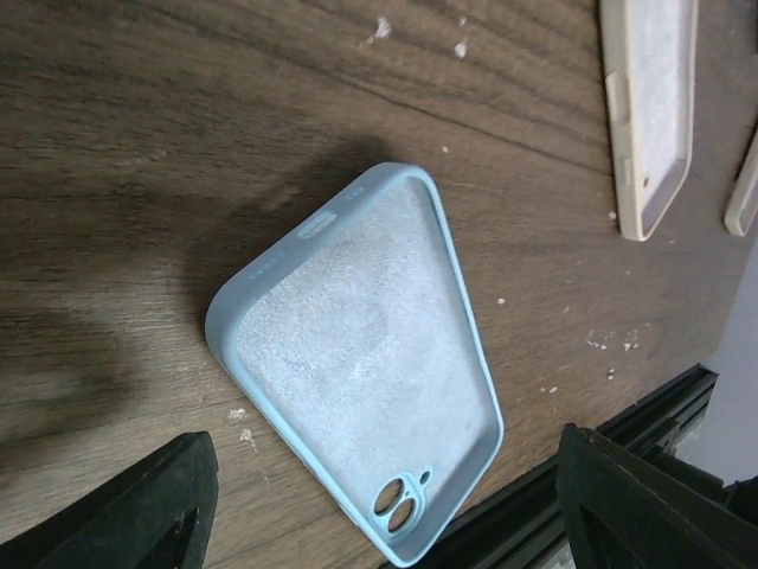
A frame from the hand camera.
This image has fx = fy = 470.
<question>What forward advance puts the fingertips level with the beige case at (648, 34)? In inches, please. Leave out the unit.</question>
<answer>7.3</answer>
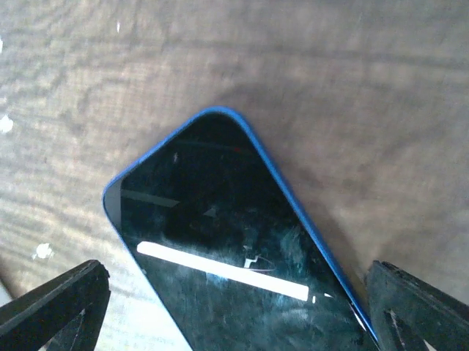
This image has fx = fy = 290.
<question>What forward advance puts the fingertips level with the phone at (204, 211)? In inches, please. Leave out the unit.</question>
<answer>0.7</answer>
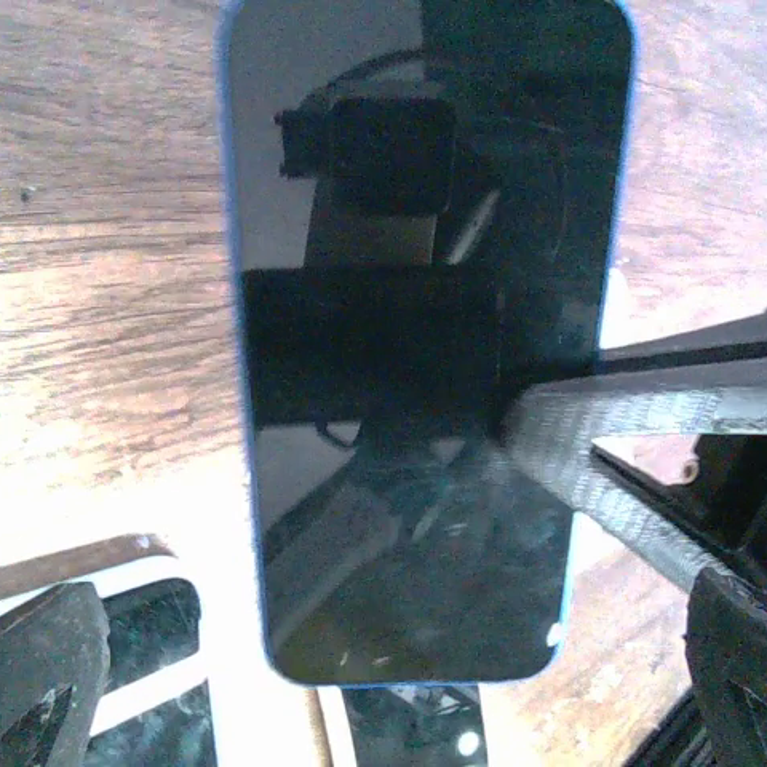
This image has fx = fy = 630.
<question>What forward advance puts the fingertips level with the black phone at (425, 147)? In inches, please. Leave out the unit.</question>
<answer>1.7</answer>
